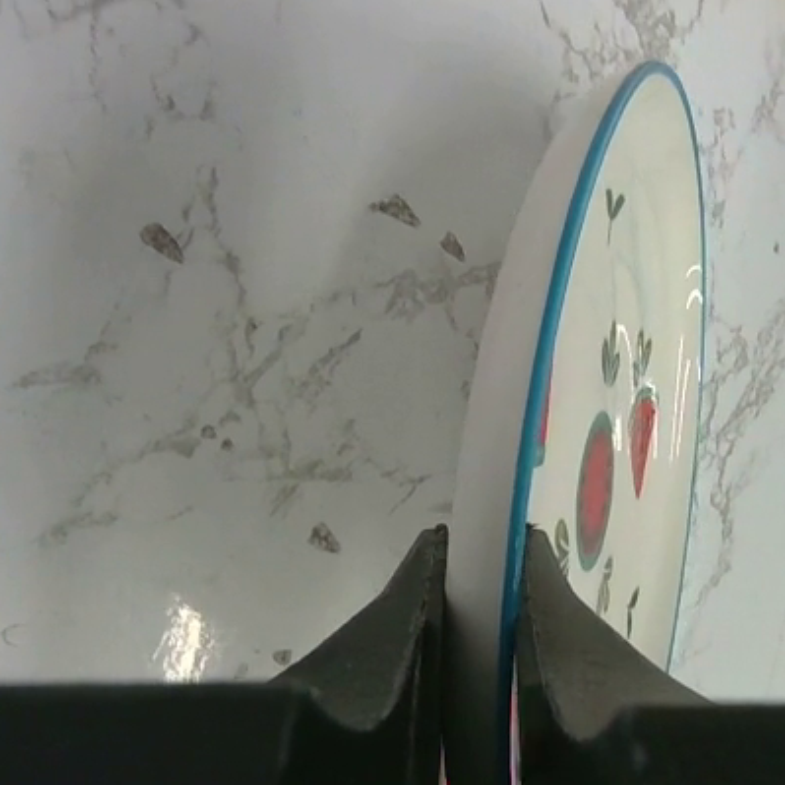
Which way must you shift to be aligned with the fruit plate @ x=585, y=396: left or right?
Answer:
Right
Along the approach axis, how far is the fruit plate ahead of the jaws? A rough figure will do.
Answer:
Approximately 5 cm
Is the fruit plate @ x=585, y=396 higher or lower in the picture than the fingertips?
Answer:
Higher
